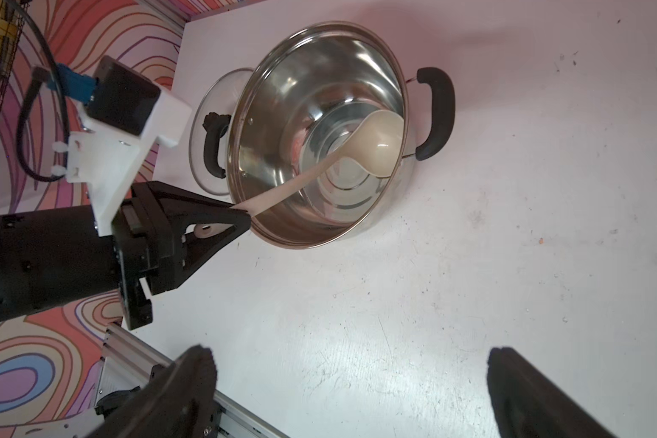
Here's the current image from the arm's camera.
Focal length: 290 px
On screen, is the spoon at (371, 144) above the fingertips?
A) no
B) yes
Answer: B)
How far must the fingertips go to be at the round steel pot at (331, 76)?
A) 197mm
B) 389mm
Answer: B)
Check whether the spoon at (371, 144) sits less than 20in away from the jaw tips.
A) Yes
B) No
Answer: A)
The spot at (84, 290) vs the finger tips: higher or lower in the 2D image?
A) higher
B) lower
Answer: A)
